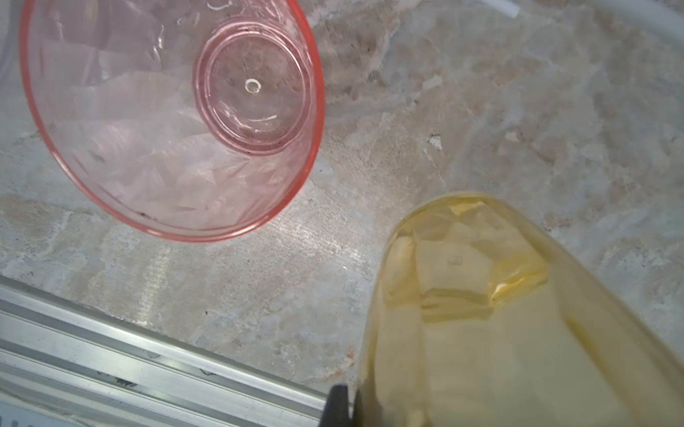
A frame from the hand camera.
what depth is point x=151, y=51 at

approximately 17.8 centimeters

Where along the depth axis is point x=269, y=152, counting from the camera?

approximately 19.1 centimeters

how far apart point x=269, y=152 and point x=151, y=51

approximately 7.4 centimeters

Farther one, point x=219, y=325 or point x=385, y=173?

point x=219, y=325

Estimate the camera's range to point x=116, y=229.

approximately 20.9 centimeters

